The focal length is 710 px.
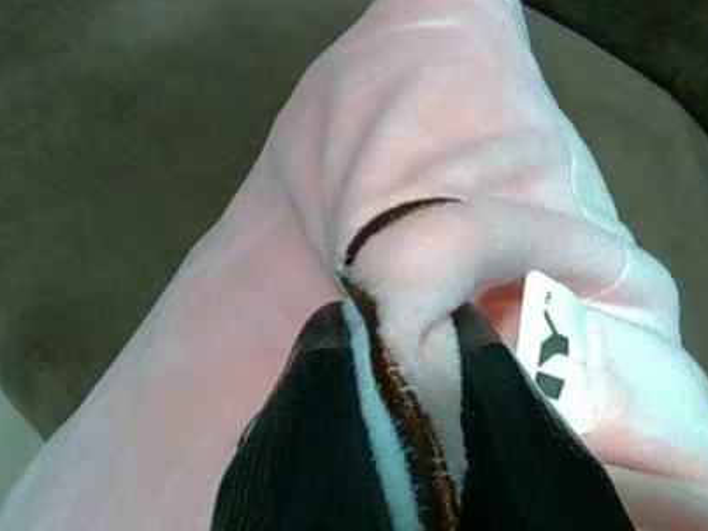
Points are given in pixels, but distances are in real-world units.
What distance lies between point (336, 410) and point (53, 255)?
0.454 metres

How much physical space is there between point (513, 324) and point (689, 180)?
20.95 inches

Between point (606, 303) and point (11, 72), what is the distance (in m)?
0.533

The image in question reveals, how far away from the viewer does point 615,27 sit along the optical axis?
0.609 metres

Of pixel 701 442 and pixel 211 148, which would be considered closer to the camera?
pixel 701 442

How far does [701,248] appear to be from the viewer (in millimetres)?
549

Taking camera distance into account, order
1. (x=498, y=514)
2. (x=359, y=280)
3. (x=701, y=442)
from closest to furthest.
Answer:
1. (x=498, y=514)
2. (x=359, y=280)
3. (x=701, y=442)

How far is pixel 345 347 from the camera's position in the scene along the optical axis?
0.074 metres

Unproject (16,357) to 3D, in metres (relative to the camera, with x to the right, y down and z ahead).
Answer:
(-0.222, 0.061, 0.461)

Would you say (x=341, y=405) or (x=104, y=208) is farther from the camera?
(x=104, y=208)

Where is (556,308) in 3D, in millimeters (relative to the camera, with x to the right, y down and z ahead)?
(33, 7, 116)

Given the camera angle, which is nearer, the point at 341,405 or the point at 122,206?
the point at 341,405

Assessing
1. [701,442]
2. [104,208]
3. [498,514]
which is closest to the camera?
[498,514]

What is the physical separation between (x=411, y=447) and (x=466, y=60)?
0.374 ft

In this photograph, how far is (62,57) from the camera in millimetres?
539

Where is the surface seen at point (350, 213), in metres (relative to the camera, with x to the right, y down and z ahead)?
(-0.001, -0.008, 0.111)

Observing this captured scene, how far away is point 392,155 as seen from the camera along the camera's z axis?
0.124 meters

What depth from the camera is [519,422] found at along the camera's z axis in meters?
0.067

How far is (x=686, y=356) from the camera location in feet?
0.459

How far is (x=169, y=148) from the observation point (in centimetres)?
50.5

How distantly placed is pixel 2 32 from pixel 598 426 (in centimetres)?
59.1

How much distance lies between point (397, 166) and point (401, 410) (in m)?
0.059

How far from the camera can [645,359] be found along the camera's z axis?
0.416 feet
